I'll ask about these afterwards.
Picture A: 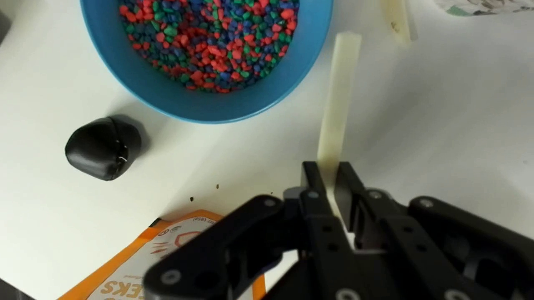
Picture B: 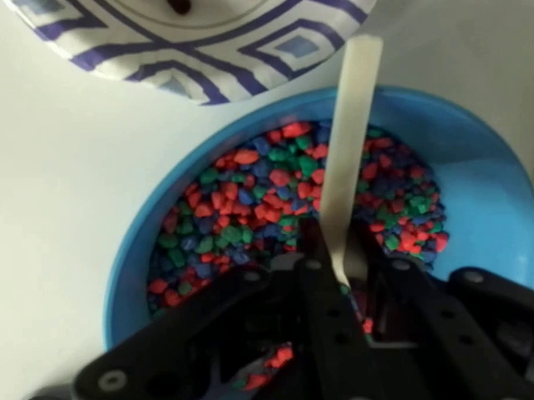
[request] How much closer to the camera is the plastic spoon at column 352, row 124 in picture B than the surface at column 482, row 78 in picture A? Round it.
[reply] 13 centimetres.
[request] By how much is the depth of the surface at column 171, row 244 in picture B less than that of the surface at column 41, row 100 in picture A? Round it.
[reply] 14 centimetres.
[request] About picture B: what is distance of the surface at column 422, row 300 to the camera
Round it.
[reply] 10 centimetres.
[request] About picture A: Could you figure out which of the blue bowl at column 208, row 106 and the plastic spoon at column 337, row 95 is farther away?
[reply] The blue bowl.
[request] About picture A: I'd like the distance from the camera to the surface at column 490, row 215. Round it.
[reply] 31 centimetres.
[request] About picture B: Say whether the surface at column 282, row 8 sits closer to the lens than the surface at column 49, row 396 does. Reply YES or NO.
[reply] YES.
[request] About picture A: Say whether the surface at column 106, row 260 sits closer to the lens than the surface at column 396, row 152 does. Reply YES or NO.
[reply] NO.
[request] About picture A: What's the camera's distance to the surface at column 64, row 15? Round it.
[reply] 28 centimetres.
